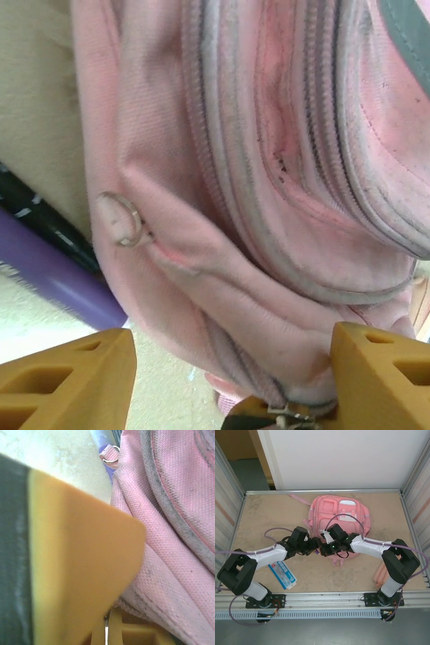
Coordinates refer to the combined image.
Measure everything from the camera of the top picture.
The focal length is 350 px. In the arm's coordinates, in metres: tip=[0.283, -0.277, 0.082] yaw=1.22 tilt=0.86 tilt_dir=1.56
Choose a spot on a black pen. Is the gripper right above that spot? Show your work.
Black pen: at (5, 192)
Where the gripper would land: (223, 339)
Gap right in the picture ≈ -0.034 m
Gap up in the picture ≈ 0.040 m
Picture right, in the arm's axes = (cos(yaw), sin(yaw)) = (cos(1.22), sin(1.22)) = (0.344, 0.939)
Picture up, in the arm's axes = (-sin(yaw), cos(yaw)) = (-0.939, 0.344)
Move = gap right · picture right + gap up · picture up = -0.034 · (0.344, 0.939) + 0.040 · (-0.939, 0.344) = (-0.049, -0.018) m
Target = tip + move = (0.283, -0.277) + (-0.049, -0.018) = (0.234, -0.295) m
Length of the move = √((-0.049)² + (-0.018)²) = 0.052 m
Lined up (within 0.02 m)? 0.052 ≥ 0.02, so no
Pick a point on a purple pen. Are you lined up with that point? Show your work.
Purple pen: at (25, 260)
Where the gripper would land: (223, 339)
Gap right in the picture ≈ -0.032 m
Gap up in the picture ≈ 0.019 m
Picture right, in the arm's axes = (cos(yaw), sin(yaw)) = (cos(1.22), sin(1.22)) = (0.344, 0.939)
Picture up, in the arm's axes = (-sin(yaw), cos(yaw)) = (-0.939, 0.344)
Move = gap right · picture right + gap up · picture up = -0.032 · (0.344, 0.939) + 0.019 · (-0.939, 0.344) = (-0.029, -0.024) m
Target = tip + move = (0.283, -0.277) + (-0.029, -0.024) = (0.254, -0.301) m
Length of the move = √((-0.029)² + (-0.024)²) = 0.038 m
Lined up (within 0.02 m)? 0.038 ≥ 0.02, so no
